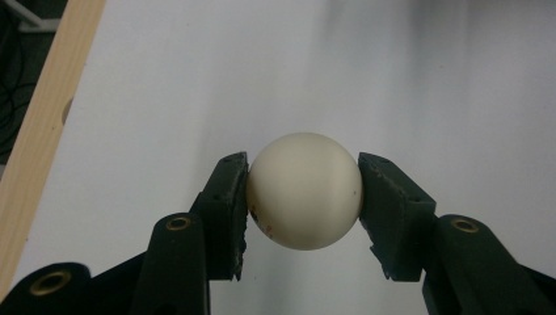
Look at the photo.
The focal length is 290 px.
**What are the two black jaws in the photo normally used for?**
They are used for gripping and holding objects.

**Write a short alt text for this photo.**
A black gripper holds an off-white ball above a white surface with a wooden edge.

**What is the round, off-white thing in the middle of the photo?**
A ball

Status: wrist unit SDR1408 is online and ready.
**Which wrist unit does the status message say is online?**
The wrist unit that is online is SDR1408.

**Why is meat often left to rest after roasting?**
Resting helps the meat keep its juices when it is cut.

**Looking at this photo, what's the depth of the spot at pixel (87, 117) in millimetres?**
327 millimeters

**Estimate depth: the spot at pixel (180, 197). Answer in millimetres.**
272 millimeters

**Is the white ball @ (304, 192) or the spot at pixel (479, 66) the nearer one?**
the white ball @ (304, 192)

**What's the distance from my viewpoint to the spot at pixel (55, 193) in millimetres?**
309 millimeters

